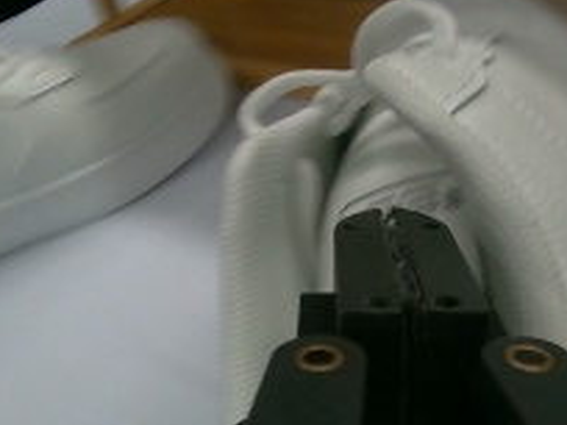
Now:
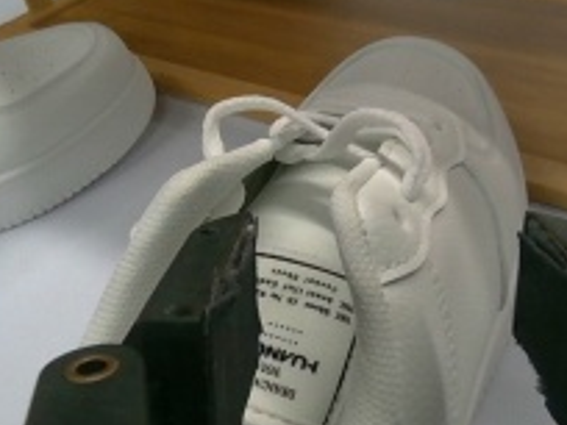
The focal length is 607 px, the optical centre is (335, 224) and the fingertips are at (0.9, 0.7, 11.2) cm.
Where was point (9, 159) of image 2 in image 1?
[97, 149]
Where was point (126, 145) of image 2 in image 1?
[204, 135]
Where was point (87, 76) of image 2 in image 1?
[165, 69]
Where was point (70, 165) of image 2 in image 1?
[154, 154]
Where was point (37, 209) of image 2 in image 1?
[125, 198]
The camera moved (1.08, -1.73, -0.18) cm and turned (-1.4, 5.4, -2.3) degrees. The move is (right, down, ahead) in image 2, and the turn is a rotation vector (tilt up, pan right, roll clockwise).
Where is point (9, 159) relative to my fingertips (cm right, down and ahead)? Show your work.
In image 1: (97, 149)
Lens distortion: small
Without the rotation = (97, 149) rotated by (1.4, -5.4, 2.3) degrees = (31, 119)
Shift in y = 119 - 159 = -40 px
Pixels from centre = 119 - 224 = -105 px
Depth = (focal length * move down - pixels from centre * move ahead) / shift = (607 * (-1.73) - (-105) * (-0.18)) / (-40) = (-1050.11 - 18.9) / (-40) = -1069.01 / (-40) = 26.7 cm
Right of the camera = (x - centre x) * depth / focal length = (9 - 335) * 26.7 / 607 = -14.3 cm
Down from the camera = (y - centre y) * depth / focal length = (159 - 224) * 26.7 / 607 = -2.9 cm
Offset = (right, down, depth) - fingertips = (-14.3, -2.9, 26.7) - (0.9, 0.7, 11.2) = (-15.2, -3.6, 15.5) cm
Is that point where the fingertips would close? no
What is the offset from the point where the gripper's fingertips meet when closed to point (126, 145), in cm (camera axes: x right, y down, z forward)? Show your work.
In image 1: (204, 135)
Lens distortion: small
Without the rotation = (204, 135) rotated by (1.4, -5.4, 2.3) degrees = (146, 111)
Shift in y = 111 - 145 = -34 px
Pixels from centre = 111 - 224 = -113 px
Depth = (focal length * move down - pixels from centre * move ahead) / shift = (607 * (-1.73) - (-113) * (-0.18)) / (-34) = (-1050.11 - 20.34) / (-34) = -1070.45 / (-34) = 31.5 cm
Right of the camera = (x - centre x) * depth / focal length = (126 - 335) * 31.5 / 607 = -10.8 cm
Down from the camera = (y - centre y) * depth / focal length = (145 - 224) * 31.5 / 607 = -4.1 cm
Offset = (right, down, depth) - fingertips = (-10.8, -4.1, 31.5) - (0.9, 0.7, 11.2) = (-11.7, -4.8, 20.3) cm
Is that point where the fingertips would close? no
